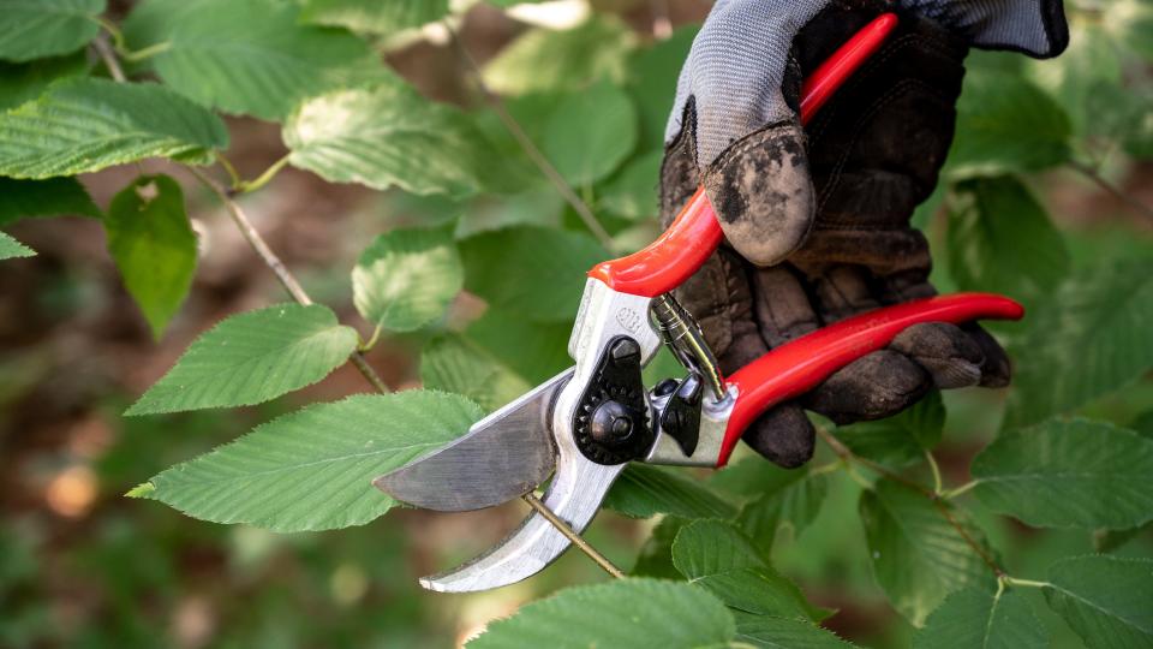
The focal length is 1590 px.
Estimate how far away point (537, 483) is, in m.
0.449
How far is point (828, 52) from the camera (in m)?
0.459
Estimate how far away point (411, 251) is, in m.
0.565
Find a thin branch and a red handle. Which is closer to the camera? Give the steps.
Thin branch: pixel (529, 143), depth ≈ 65.8 cm
Red handle: pixel (842, 351), depth ≈ 47.8 cm
Compare the depths: 47.8 < 65.8
Closer: red handle
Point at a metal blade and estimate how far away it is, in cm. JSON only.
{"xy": [536, 530], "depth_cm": 44.7}
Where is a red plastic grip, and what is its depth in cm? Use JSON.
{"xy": [699, 210], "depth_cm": 44.9}
